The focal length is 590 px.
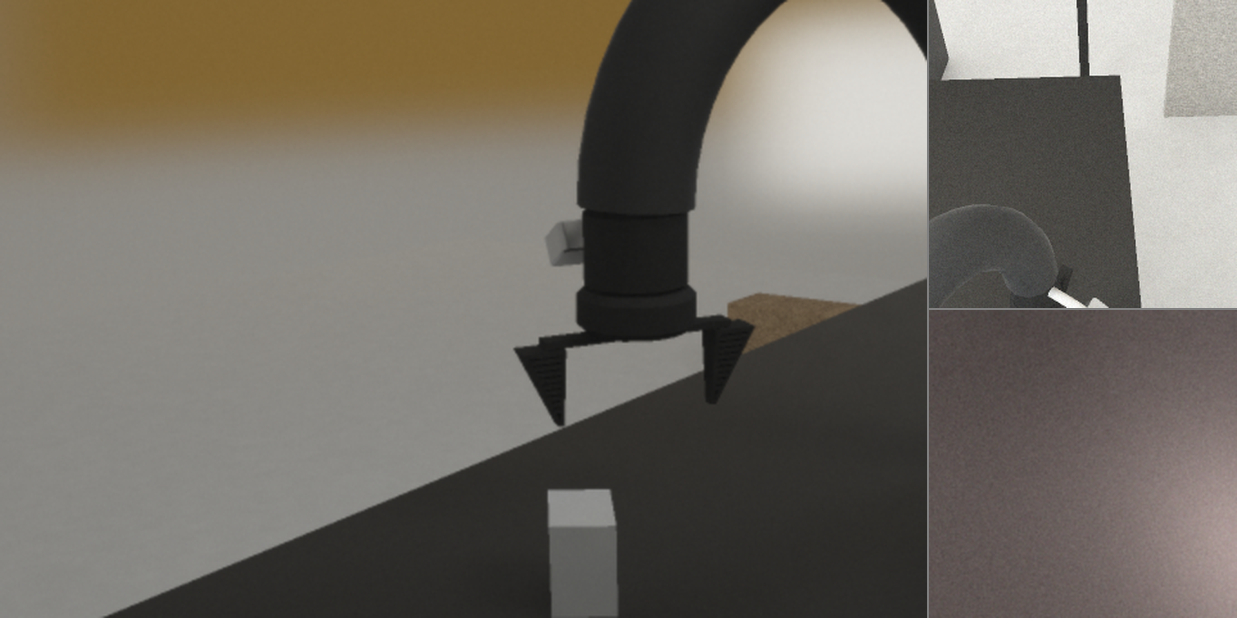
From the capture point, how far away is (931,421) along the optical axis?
169mm

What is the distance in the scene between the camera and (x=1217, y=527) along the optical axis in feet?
0.63

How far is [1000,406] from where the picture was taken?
169 mm

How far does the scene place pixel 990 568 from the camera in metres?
0.19

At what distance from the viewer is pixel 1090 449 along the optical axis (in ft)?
0.58
